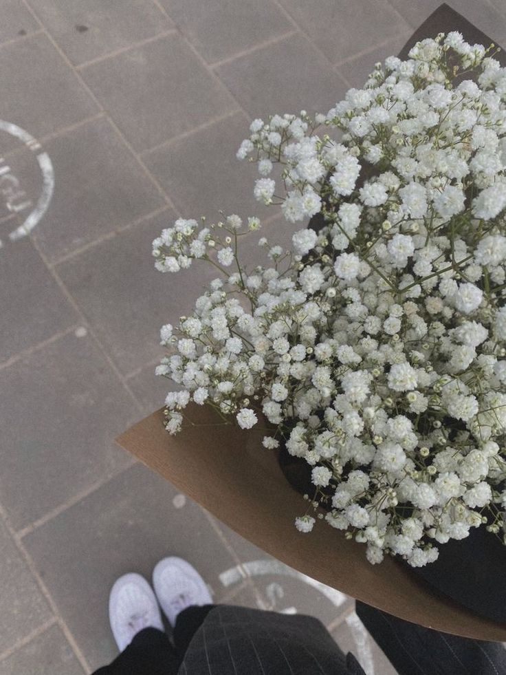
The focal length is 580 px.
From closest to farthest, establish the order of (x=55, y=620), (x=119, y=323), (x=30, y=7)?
(x=55, y=620), (x=119, y=323), (x=30, y=7)

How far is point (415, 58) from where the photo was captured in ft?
3.18

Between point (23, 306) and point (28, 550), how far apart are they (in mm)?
814

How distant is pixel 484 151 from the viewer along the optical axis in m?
0.79

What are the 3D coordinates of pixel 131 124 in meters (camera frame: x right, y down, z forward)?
(-0.50, -0.88, 2.39)

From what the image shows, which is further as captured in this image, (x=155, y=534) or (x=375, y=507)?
(x=155, y=534)

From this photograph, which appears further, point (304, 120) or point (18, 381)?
point (18, 381)

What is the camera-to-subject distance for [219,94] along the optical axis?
252 centimetres

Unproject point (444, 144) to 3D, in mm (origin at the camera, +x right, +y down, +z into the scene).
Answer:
(278, -281, 843)

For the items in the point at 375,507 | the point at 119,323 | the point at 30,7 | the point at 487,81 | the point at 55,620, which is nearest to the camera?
the point at 375,507

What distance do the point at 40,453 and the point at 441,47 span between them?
1613mm

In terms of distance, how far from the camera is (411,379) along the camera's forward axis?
2.42 ft

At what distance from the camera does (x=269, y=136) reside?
1.00 metres

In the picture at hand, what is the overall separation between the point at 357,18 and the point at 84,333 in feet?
6.74

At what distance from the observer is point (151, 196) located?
7.47ft

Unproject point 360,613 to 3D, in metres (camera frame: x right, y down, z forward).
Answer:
(0.27, 0.70, 1.48)

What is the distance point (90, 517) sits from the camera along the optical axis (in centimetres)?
185

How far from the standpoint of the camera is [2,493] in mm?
1829

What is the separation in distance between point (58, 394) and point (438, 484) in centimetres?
153

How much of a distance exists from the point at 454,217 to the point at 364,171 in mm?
269

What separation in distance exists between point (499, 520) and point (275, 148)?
687 millimetres

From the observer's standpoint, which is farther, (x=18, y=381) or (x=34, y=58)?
(x=34, y=58)

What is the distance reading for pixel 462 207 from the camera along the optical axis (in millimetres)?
733
